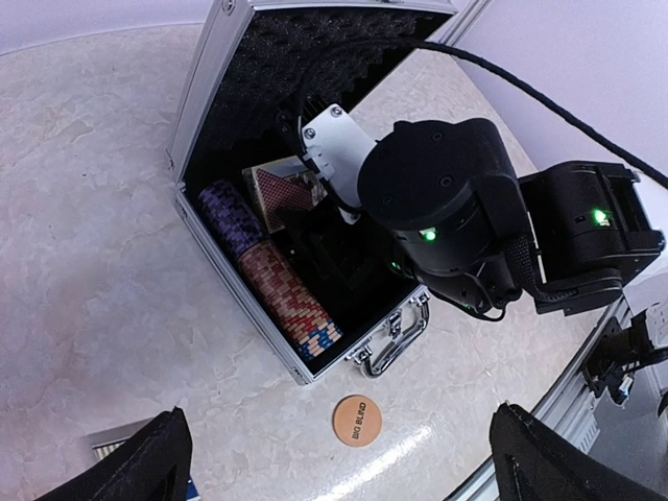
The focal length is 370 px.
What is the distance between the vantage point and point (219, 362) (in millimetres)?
289

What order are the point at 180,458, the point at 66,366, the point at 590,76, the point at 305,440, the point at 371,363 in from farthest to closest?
the point at 590,76
the point at 371,363
the point at 305,440
the point at 66,366
the point at 180,458

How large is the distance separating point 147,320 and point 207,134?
0.161 m

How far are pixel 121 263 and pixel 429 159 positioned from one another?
0.271m

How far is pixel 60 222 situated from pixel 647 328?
77.8cm

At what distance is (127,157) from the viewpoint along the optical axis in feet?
1.089

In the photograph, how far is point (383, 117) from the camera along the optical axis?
1.730 feet

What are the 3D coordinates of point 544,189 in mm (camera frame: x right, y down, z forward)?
(117, -35, 183)

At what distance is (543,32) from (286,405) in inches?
33.63

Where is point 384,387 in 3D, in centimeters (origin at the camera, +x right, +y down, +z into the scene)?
(4.8, 13.2, 33.9)

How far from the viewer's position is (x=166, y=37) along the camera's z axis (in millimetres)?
428

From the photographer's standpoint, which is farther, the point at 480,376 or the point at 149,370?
the point at 480,376

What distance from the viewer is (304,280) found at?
0.344 metres

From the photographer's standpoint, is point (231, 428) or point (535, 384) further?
point (535, 384)

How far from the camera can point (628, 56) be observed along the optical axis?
0.488 meters

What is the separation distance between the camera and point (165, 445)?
7.9cm

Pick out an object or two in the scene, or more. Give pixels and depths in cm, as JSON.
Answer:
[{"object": "red-backed card deck", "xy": [281, 194], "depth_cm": 32.9}, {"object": "orange disc", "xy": [357, 420], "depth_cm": 31.2}]

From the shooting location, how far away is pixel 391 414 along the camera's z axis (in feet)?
1.078
